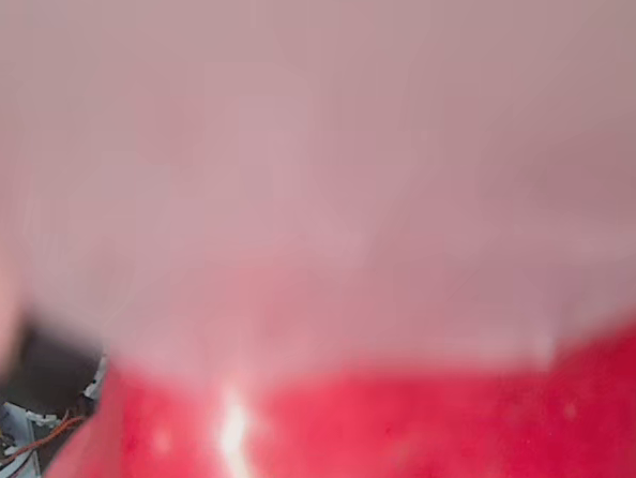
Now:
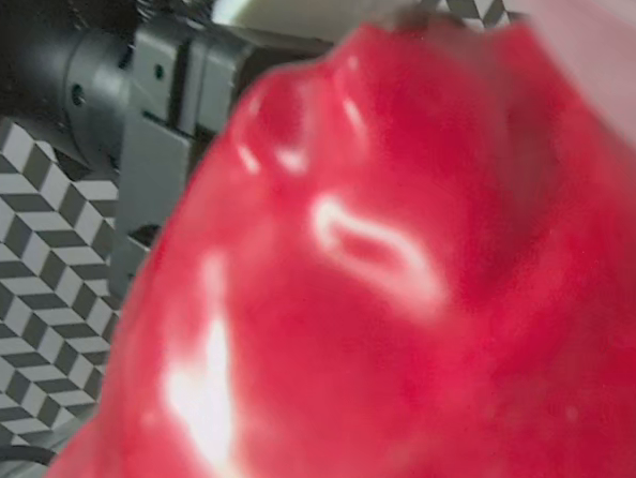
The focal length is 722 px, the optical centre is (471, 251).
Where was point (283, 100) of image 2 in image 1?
moved
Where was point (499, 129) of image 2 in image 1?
moved
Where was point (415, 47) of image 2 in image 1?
moved
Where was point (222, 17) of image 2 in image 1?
out of view
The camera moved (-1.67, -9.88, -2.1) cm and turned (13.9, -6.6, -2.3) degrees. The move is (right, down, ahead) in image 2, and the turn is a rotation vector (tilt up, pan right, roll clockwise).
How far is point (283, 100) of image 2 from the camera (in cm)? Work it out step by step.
Same point in image 1: it moved, so can't triangulate
Estimated depth: about 6.4 cm
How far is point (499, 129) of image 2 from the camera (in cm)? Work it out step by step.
Same point in image 1: it moved, so can't triangulate
Estimated depth: about 6.2 cm
